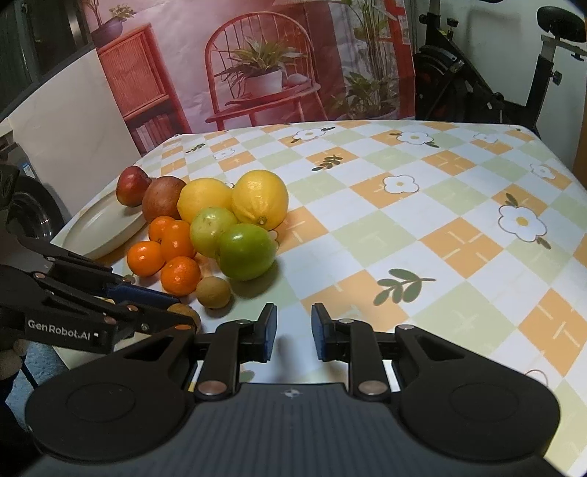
the spot at 297,59 distance from viewpoint ... 862 mm
the spot at 455,46 distance from viewpoint ... 804 mm
the spot at 454,399 distance from viewpoint ... 45 mm
